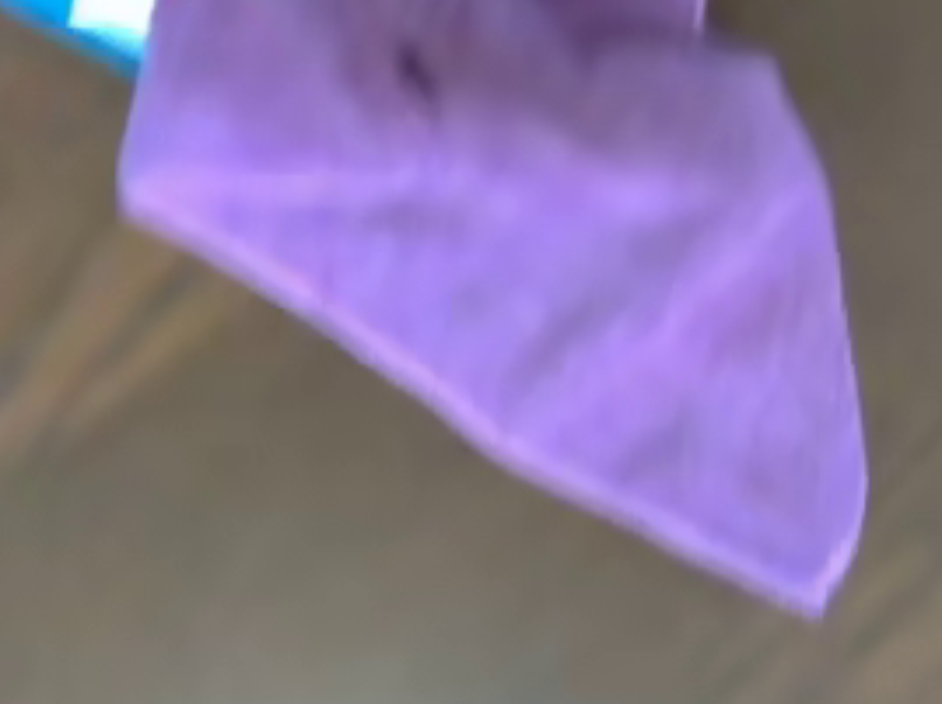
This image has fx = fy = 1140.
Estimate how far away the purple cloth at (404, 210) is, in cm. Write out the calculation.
Physical span ≈ 16.9 cm
Opposite edges: (127, 210), (831, 210)
Span in pixels = 831 − 127 = 704 px
Distance from the camera = focal length × physical span / span in pixels = 1140 × 16.9 / 704 = 27.4 cm
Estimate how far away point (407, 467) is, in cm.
28.0
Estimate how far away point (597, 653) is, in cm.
27.9
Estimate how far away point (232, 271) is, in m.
0.280
